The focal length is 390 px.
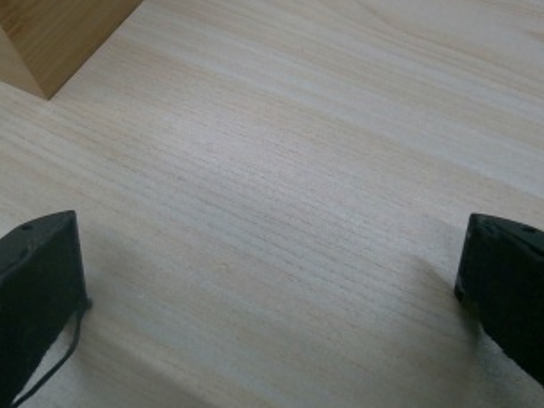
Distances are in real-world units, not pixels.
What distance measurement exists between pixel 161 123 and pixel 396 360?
0.300ft

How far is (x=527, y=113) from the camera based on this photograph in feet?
0.431

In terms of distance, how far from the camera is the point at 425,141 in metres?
0.123

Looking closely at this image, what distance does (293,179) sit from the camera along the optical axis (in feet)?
0.370

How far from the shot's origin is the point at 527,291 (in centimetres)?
7.3

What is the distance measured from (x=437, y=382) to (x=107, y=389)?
7.5cm

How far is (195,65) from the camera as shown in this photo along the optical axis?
130 millimetres

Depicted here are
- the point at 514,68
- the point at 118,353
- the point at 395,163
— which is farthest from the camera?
the point at 514,68

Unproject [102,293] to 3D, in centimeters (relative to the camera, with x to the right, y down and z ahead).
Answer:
(-4.2, 2.2, 9.4)

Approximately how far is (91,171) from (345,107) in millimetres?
81

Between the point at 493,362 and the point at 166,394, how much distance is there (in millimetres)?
76

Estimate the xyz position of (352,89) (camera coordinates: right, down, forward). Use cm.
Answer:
(2.6, -3.8, 13.0)

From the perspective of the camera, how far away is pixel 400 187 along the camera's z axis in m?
0.115

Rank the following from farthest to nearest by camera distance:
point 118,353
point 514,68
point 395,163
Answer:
point 514,68 > point 395,163 > point 118,353

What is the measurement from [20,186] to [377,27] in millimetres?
131

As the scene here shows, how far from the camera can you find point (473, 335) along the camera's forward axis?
0.098 metres

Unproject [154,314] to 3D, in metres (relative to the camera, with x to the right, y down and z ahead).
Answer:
(-0.029, 0.027, 0.093)

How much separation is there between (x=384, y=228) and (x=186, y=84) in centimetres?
7.6

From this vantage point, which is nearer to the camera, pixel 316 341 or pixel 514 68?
pixel 316 341

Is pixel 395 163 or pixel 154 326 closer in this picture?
pixel 154 326

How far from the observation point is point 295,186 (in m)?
0.112

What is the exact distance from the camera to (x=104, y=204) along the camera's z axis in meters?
0.104

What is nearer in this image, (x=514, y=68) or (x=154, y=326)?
(x=154, y=326)
